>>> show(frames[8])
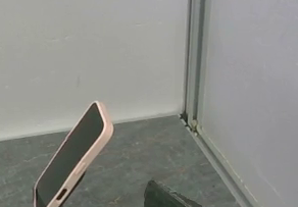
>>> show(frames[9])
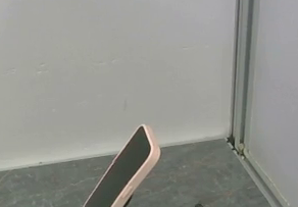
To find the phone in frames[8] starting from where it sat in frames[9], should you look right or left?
left
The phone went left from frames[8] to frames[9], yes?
no
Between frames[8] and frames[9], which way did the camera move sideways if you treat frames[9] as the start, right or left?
right
